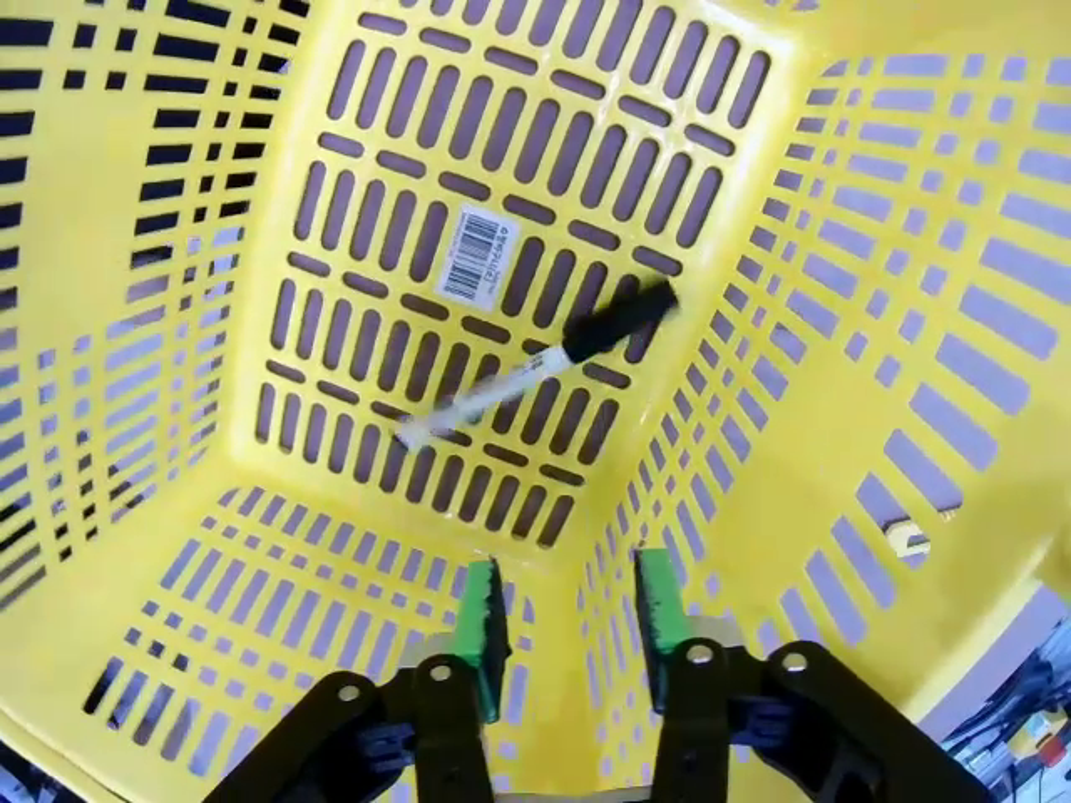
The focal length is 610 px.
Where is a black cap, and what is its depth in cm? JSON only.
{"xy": [596, 333], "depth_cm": 24.0}
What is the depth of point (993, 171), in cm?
10.6
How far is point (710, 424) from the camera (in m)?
0.217
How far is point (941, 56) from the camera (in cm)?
12.4
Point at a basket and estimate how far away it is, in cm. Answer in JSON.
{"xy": [240, 179], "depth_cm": 20.6}
